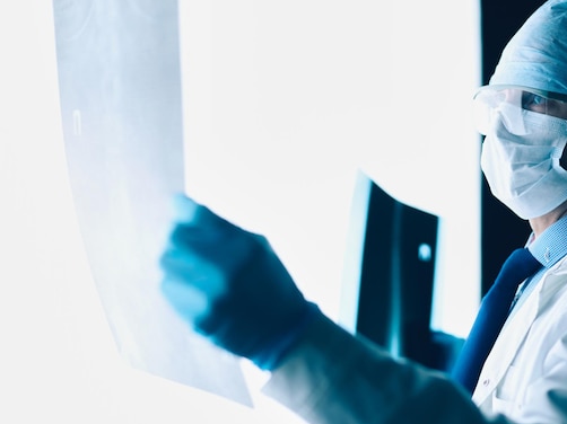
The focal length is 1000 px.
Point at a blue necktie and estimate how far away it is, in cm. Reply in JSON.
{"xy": [493, 317], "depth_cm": 117.0}
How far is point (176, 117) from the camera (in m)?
0.99
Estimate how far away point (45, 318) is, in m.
0.89
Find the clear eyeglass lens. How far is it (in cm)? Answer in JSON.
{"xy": [517, 103], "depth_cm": 113.2}
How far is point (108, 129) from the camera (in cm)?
94.3
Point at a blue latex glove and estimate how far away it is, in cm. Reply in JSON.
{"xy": [230, 285], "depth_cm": 78.7}
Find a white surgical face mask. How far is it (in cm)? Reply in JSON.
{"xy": [530, 162], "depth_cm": 113.6}
